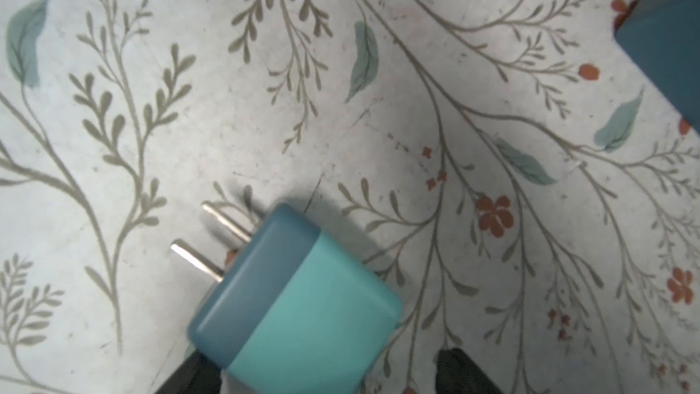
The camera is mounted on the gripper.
Relative to the gripper's current aim, how far over and up or down is the turquoise plug at (299, 316)? Measure in cm.
Left: 1.0 centimeters / up: 1.9 centimeters

